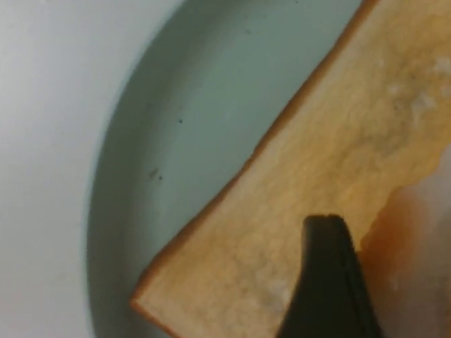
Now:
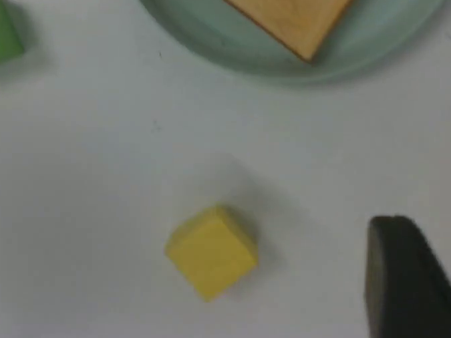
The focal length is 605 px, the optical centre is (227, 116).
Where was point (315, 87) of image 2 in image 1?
out of view
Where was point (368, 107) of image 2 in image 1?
out of view
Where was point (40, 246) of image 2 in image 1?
out of view
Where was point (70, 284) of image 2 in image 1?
out of view
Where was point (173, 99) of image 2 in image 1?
out of view
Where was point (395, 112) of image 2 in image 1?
out of view
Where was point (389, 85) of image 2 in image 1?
out of view
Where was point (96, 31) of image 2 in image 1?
out of view
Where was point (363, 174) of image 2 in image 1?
out of view
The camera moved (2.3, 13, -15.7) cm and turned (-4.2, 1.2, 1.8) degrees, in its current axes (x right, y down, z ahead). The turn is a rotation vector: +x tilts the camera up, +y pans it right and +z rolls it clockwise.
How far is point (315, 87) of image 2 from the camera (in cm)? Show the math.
Match in image 1: out of view, so can't triangulate
Estimated depth ≈ 33.7 cm
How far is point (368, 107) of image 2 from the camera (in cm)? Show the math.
Match in image 1: out of view, so can't triangulate
Estimated depth ≈ 33.8 cm
